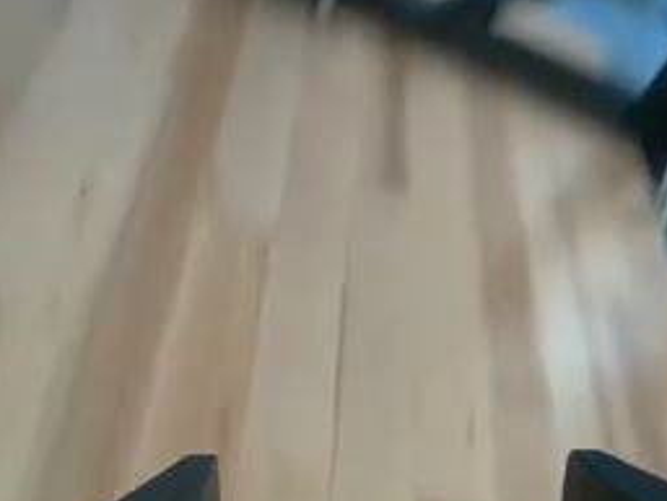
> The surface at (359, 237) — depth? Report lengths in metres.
0.513 metres, roughly.
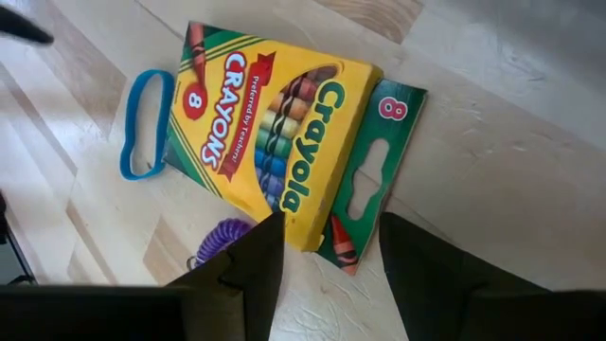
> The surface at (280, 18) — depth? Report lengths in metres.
0.129 metres, roughly.
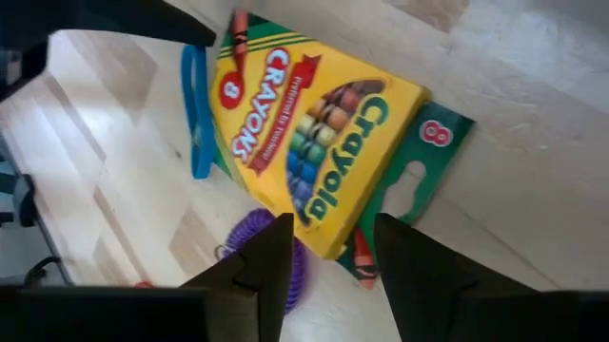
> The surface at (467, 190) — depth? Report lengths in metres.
0.101 metres, roughly.
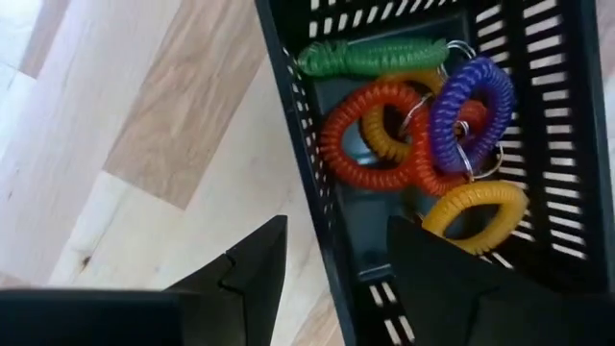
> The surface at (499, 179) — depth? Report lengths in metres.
0.160 metres, roughly.
